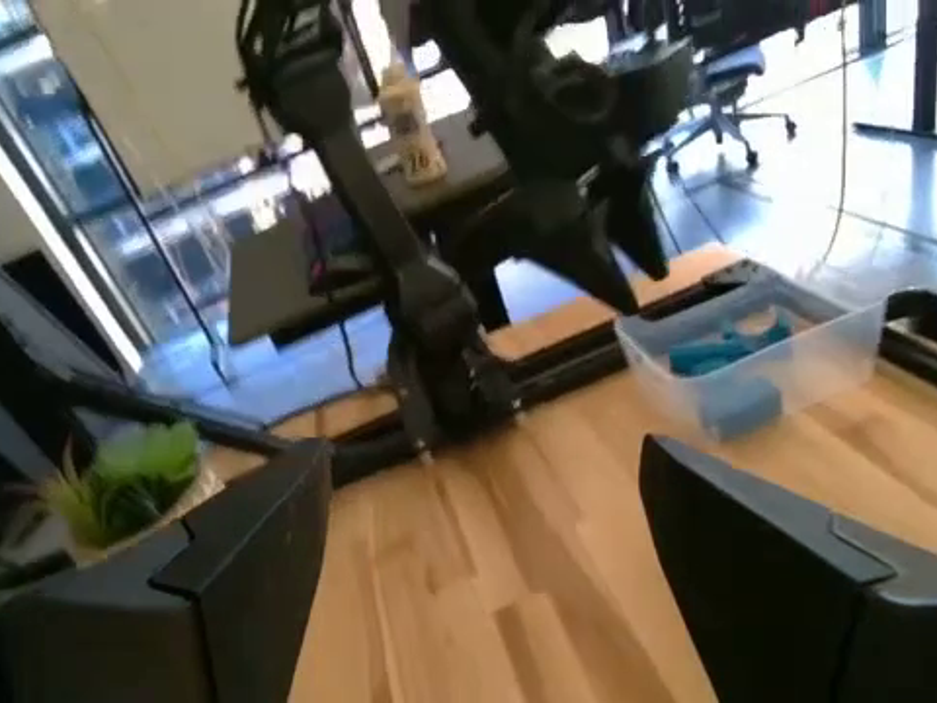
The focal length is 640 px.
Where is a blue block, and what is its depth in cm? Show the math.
Position in the image: (734, 411)
Opposite edges: (701, 424), (779, 393)
Size in pixels = sqrt((779 - 701)^2 + (424 - 393)^2) = 84 px
Physical size ≈ 7.3 cm
Distance from the camera = focal length * physical size / size in pixels = 640 * 7.3 / 84 = 55.6 cm
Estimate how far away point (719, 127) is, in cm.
351.8
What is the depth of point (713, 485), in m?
0.08
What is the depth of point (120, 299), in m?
3.55
